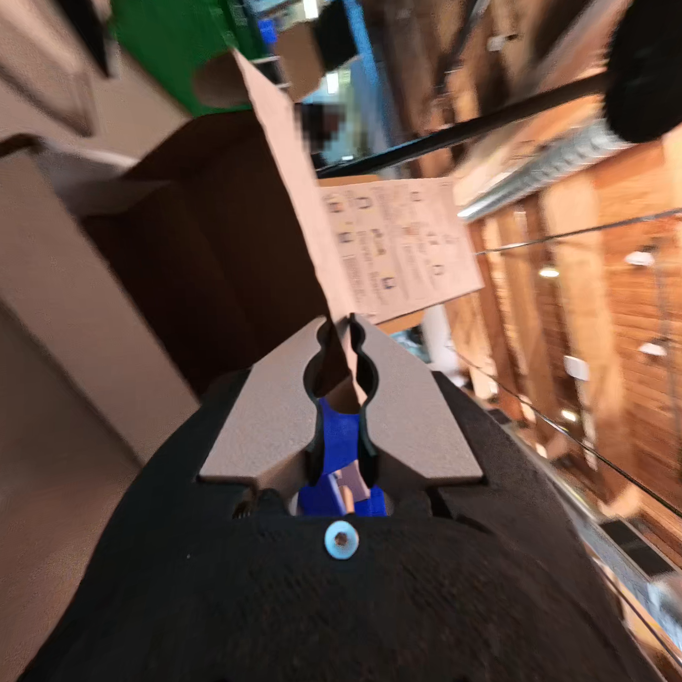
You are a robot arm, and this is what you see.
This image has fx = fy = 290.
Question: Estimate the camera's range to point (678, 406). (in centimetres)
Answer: It's roughly 262.8 cm from the lens.

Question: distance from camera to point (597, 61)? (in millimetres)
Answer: Around 1831 mm.

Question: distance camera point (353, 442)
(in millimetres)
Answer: The depth is 377 mm.

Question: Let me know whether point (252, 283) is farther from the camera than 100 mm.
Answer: yep

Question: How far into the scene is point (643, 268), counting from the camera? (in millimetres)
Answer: Roughly 2635 mm from the viewpoint.

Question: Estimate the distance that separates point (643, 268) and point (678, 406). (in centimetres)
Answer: Approximately 130.6 cm.

